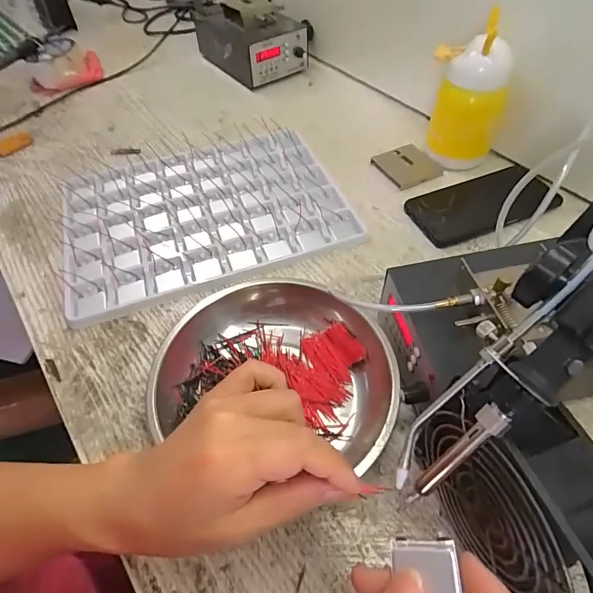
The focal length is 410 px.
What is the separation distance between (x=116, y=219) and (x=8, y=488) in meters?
0.29

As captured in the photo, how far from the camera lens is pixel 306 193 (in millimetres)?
486

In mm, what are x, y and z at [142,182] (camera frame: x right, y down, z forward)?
(-190, -141, 508)

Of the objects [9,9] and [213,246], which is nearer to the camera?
[213,246]

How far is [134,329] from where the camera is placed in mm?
389

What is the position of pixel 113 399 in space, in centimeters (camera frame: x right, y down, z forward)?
(-15.3, 8.6, 34.7)

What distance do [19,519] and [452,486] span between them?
0.27 meters

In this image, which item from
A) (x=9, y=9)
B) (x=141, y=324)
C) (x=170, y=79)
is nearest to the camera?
(x=141, y=324)

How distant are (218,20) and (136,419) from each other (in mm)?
653

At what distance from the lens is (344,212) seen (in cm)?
46.5

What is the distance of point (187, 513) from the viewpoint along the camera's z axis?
0.648 feet

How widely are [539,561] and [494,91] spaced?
440mm

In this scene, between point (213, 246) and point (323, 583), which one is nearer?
point (323, 583)

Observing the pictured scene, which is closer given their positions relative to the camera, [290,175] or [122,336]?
[122,336]

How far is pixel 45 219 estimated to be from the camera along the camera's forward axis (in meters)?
0.48

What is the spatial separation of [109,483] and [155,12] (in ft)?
3.19

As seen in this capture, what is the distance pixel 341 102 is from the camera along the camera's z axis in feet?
2.09

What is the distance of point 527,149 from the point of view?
1.890ft

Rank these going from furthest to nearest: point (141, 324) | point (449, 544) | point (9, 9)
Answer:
1. point (9, 9)
2. point (141, 324)
3. point (449, 544)

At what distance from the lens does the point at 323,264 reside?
42.8cm

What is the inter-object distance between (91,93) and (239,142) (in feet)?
1.02

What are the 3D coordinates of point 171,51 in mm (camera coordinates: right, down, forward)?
(-234, -457, 760)

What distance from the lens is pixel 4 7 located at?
3.003ft
